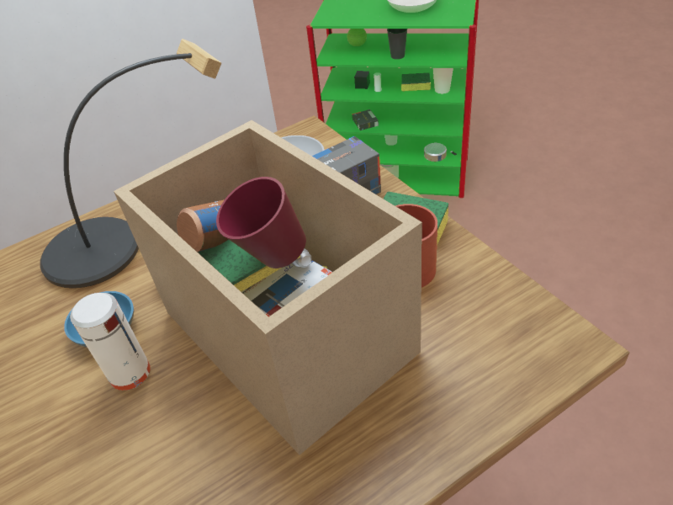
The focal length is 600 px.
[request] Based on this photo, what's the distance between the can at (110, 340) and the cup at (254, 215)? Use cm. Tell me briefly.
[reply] That's roughly 22.2 cm.
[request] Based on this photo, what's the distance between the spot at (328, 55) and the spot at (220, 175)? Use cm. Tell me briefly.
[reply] That's roughly 148.1 cm.
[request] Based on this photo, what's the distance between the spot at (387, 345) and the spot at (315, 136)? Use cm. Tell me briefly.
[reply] That's roughly 56.7 cm.
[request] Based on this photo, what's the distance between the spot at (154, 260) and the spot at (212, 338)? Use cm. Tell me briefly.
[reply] That's roughly 12.0 cm.
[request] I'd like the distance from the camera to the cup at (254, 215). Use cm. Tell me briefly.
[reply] Somewhere near 68.0 cm.
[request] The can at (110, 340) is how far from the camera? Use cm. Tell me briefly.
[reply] It's 69.2 cm away.
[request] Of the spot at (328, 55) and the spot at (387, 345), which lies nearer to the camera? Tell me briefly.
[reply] The spot at (387, 345) is closer to the camera.
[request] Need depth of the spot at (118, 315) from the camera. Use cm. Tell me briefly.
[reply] 69.1 cm, roughly.
